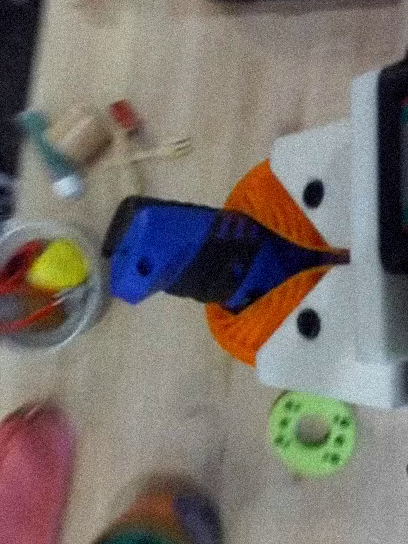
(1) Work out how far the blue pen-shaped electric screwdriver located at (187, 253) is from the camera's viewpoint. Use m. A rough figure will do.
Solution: 0.15 m
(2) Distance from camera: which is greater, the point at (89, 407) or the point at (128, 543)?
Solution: The point at (89, 407)
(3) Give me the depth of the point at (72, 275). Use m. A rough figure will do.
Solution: 0.48 m
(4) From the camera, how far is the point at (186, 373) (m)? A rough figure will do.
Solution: 0.50 m
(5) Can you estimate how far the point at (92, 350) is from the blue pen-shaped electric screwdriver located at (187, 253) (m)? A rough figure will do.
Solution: 0.41 m
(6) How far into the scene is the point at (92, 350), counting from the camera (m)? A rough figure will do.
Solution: 0.53 m
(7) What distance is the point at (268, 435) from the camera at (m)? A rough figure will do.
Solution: 0.47 m
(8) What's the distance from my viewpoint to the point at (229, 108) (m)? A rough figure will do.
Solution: 0.51 m
